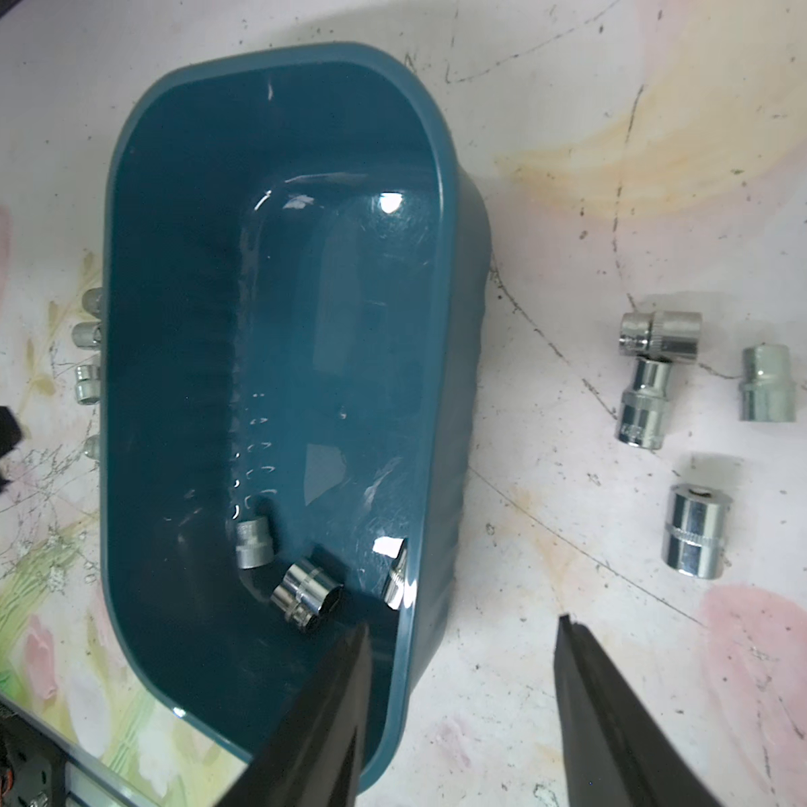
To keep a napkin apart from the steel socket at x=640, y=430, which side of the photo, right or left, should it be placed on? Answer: left
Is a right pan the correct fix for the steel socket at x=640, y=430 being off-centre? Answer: yes
